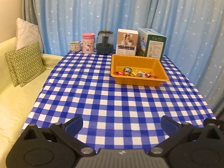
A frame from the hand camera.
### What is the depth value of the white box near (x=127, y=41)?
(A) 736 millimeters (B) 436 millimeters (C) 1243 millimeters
(A) 736 millimeters

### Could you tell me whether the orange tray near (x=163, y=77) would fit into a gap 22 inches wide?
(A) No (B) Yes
(B) Yes

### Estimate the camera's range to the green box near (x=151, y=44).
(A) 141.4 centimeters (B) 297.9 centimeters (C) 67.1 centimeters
(C) 67.1 centimeters

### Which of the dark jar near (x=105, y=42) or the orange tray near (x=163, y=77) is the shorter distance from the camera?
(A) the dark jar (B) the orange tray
(B) the orange tray

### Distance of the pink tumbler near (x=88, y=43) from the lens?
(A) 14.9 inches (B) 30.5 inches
(B) 30.5 inches

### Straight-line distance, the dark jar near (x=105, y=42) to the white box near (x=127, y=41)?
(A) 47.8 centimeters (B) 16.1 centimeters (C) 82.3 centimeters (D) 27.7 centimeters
(B) 16.1 centimeters

